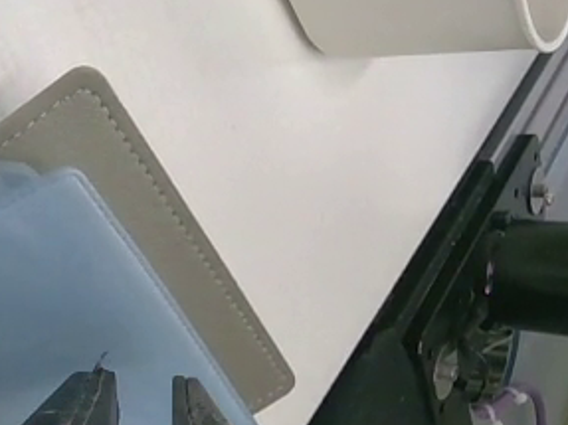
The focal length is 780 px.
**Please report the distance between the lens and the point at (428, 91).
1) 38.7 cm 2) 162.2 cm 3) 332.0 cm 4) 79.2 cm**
1)

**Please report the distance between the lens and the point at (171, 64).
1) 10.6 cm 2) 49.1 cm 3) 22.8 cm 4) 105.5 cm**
3)

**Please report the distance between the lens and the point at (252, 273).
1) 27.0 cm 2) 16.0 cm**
1)

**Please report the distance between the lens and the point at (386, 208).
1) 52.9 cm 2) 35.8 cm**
2)

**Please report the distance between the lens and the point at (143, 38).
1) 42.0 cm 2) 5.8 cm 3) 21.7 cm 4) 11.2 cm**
3)

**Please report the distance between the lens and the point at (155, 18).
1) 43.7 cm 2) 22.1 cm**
2)

